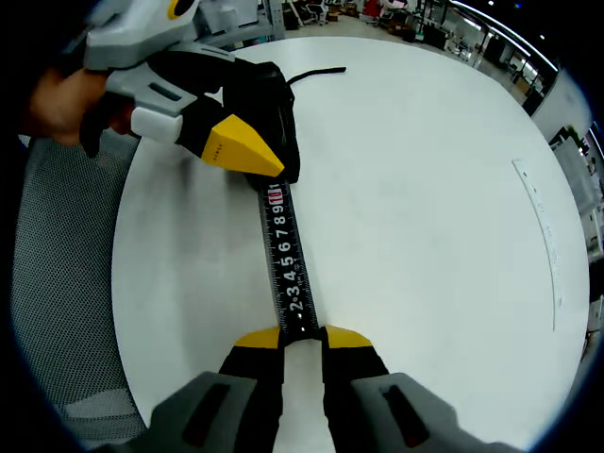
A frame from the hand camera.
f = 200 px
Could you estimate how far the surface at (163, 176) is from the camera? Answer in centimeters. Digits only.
17.6

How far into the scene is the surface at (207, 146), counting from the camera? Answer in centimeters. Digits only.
9.3

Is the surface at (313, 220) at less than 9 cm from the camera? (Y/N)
N

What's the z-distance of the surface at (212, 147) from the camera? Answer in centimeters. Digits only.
9.4

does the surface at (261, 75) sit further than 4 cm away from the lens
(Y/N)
Y

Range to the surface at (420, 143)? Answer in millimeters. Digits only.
170

